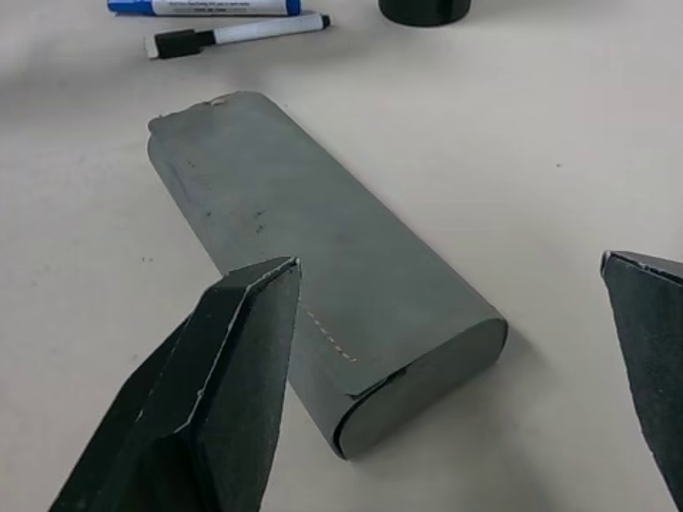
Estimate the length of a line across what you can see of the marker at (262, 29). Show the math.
Actual span ≈ 10.2 cm
Opposite edges: (145, 49), (329, 18)
Apparent span = √((329 − 145)² + (49 − 18)²) = 187 px
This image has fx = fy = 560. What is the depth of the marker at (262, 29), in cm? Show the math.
Depth = focal length × actual span ÷ apparent span = 560 × 10.2 ÷ 187 = 30.5 cm
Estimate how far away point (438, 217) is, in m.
0.210
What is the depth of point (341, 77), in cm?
28.3
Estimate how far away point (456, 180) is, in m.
0.223
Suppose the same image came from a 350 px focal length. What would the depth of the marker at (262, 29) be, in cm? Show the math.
Depth = focal length × actual span ÷ apparent span = 350 × 10.2 ÷ 187 = 19.1 cm
